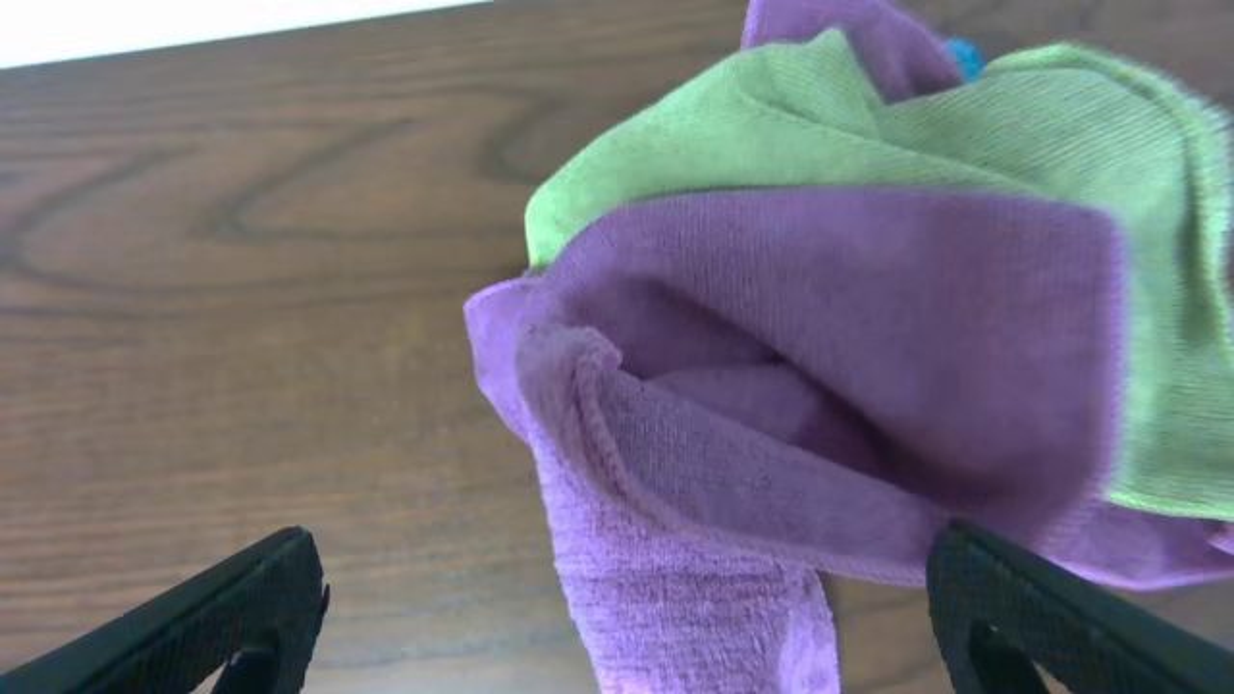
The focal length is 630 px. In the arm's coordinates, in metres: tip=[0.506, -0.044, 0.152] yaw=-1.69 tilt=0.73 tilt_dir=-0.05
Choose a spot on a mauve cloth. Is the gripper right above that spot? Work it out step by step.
Mauve cloth: pixel (799, 369)
Going straight down, the gripper lands at: (639, 550)
Offset right in the image ≈ 0.051 m
Offset up in the image ≈ 0.053 m
Image right, in the arm's axes = (cos(yaw), sin(yaw)) = (cos(-1.69), sin(-1.69)) = (-0.119, -0.993)
Image up, in the arm's axes = (-sin(yaw), cos(yaw)) = (0.993, -0.119)
Move = offset right × image right + offset up × image up = 0.051 × (-0.119, -0.993) + 0.053 × (0.993, -0.119) = (0.047, -0.057) m
New position = tip + move = (0.506, -0.044) + (0.047, -0.057) = (0.553, -0.101) m
Length of the move = √(0.047² + (-0.057)²) = 0.074 m
Lined up (within 0.02 m)? 0.074 ≥ 0.02, so no
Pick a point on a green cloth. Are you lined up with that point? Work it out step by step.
Green cloth: pixel (1073, 128)
Going straight down, the gripper lands at: (639, 550)
Offset right in the image ≈ 0.136 m
Offset up in the image ≈ 0.124 m
Image right, in the arm's axes = (cos(yaw), sin(yaw)) = (cos(-1.69), sin(-1.69)) = (-0.119, -0.993)
Image up, in the arm's axes = (-sin(yaw), cos(yaw)) = (0.993, -0.119)
Move = offset right × image right + offset up × image up = 0.136 × (-0.119, -0.993) + 0.124 × (0.993, -0.119) = (0.107, -0.150) m
New position = tip + move = (0.506, -0.044) + (0.107, -0.150) = (0.613, -0.194) m
Length of the move = √(0.107² + (-0.150)²) = 0.184 m
Lined up (within 0.02 m)? 0.184 ≥ 0.02, so no
